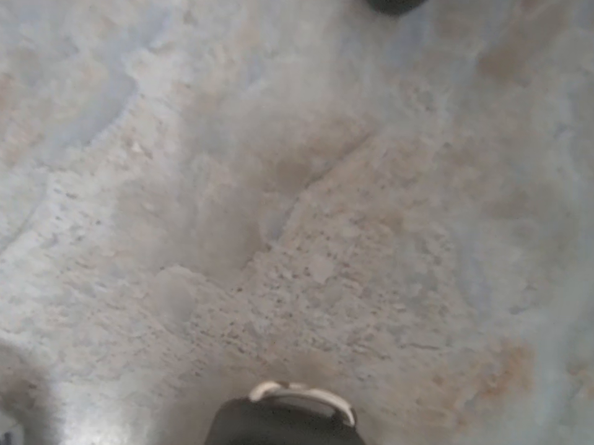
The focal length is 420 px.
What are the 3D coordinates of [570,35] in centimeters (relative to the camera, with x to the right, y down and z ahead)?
(5.3, -3.3, 9.2)

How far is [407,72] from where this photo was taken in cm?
8.9

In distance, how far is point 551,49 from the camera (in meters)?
0.092

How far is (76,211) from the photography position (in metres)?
0.084

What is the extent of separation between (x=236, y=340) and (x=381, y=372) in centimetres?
3.3

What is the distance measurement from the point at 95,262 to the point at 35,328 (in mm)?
19

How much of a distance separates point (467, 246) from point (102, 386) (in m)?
0.084

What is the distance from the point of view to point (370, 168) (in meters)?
0.089

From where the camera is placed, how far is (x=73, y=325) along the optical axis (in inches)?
3.32

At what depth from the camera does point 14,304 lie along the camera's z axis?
83 millimetres

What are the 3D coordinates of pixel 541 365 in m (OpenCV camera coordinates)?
(0.055, 0.031, 0.095)

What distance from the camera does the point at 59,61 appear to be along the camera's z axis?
8.2cm

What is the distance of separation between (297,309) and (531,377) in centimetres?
5.5

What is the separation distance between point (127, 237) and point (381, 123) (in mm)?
56

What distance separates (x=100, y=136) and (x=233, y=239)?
3.2 centimetres

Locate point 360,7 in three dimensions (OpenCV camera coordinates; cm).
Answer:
(1.1, -3.7, 8.8)

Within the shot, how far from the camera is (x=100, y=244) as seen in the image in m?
0.084

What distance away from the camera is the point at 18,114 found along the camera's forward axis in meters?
0.082
